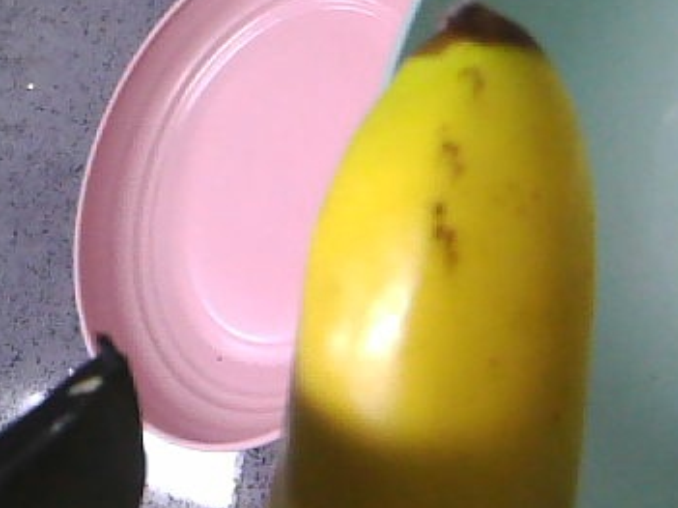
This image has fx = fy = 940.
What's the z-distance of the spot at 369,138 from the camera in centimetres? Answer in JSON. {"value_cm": 11.3}
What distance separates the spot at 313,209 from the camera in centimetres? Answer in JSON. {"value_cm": 36.8}
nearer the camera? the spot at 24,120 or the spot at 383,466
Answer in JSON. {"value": "spot at 383,466"}
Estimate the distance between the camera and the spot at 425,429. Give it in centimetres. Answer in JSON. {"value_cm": 10.1}
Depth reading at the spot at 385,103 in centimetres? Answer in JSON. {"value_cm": 11.5}
